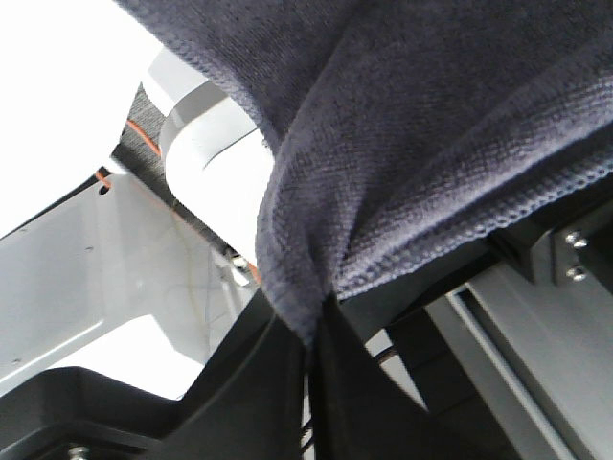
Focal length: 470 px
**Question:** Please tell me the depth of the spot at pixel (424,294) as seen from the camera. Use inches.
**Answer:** 14.6in or so.

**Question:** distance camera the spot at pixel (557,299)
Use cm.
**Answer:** I'd estimate 34.4cm.

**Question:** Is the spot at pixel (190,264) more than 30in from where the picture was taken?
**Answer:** Yes.

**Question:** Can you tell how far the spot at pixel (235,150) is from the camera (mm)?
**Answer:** 421mm.

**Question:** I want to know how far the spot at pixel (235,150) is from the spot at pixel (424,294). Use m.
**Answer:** Straight line: 0.203m.

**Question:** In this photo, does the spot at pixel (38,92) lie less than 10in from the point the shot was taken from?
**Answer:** Yes.

